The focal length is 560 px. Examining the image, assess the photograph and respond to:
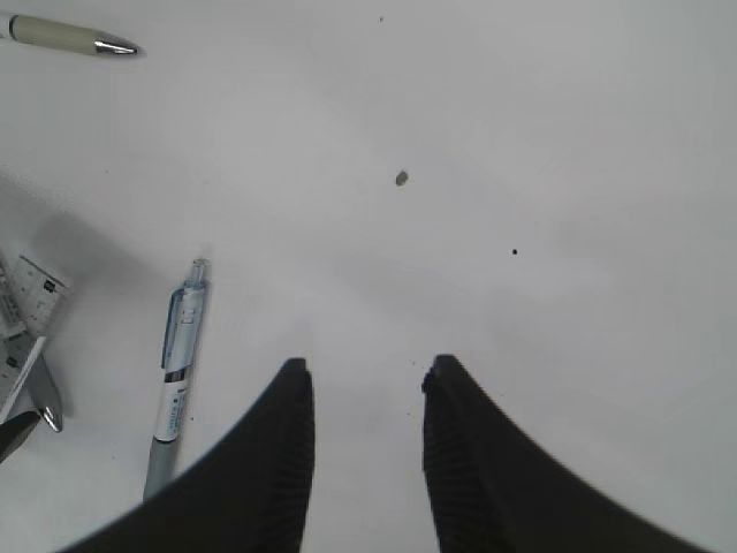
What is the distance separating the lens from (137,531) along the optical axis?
0.063m

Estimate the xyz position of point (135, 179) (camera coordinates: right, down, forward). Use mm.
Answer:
(-113, -36, 273)

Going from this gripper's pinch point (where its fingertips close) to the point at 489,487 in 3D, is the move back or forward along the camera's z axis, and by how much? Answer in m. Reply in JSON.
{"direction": "back", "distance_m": 0.049}

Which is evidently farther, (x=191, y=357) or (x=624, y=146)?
(x=191, y=357)

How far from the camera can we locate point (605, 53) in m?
0.246

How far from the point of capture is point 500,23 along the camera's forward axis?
247 millimetres

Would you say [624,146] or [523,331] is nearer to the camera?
[624,146]

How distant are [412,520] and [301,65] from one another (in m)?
0.235

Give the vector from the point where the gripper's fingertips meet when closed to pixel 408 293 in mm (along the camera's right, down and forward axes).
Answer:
(19, -7, 153)

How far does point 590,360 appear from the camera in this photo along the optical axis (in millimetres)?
274

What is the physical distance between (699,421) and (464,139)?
0.582 feet

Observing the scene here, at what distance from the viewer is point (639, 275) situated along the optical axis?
0.264 metres

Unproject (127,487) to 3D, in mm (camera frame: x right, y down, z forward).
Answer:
(-132, 126, 308)

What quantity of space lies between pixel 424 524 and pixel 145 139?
240 millimetres

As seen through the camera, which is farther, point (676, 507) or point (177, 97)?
point (676, 507)

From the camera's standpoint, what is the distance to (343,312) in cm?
27.8

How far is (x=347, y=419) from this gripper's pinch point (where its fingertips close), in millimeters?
179

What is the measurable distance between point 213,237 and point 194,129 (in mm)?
52

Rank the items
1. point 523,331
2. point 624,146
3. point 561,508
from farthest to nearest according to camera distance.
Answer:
point 523,331 → point 624,146 → point 561,508

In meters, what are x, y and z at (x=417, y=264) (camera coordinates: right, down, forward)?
(0.022, 0.005, 0.271)

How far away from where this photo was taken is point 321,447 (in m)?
0.294

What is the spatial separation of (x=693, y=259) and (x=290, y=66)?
0.204 meters

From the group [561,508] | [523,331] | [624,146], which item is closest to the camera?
[561,508]

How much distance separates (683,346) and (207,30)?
0.868 feet

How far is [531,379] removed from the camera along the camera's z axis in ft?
0.912

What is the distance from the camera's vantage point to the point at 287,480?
8.7 centimetres

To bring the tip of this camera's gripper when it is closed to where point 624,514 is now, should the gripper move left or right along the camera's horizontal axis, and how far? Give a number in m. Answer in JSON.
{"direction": "right", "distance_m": 0.031}
